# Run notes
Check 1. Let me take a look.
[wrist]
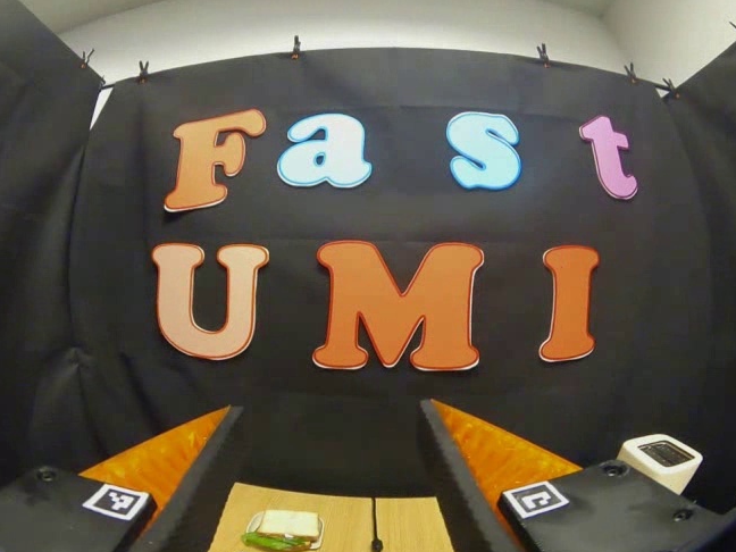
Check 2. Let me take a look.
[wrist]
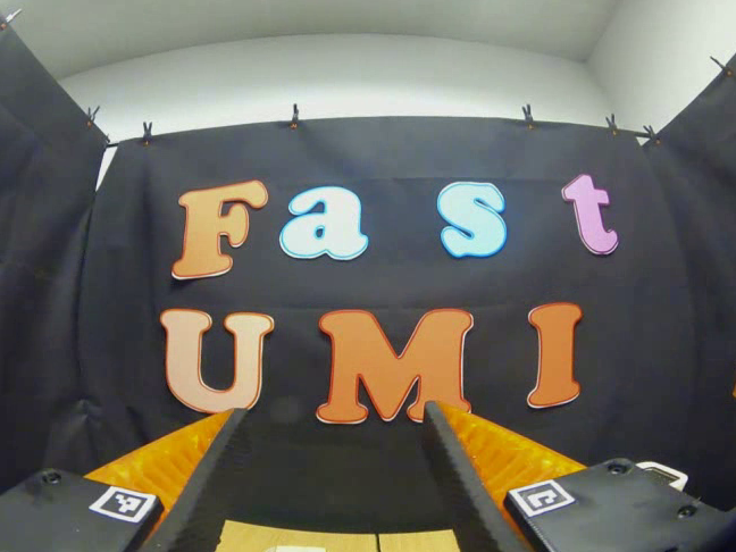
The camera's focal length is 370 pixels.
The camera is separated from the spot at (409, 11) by one hundred ninety-two centimetres.
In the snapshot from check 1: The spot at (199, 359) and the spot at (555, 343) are eighty-two centimetres apart.
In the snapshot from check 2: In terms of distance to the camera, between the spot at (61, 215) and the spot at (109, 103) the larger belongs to the spot at (109, 103).
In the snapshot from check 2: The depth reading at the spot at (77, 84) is one hundred eighty-seven centimetres.
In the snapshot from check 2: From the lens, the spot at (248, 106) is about one hundred ninety-one centimetres away.
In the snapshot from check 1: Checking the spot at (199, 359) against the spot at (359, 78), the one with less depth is the spot at (199, 359).
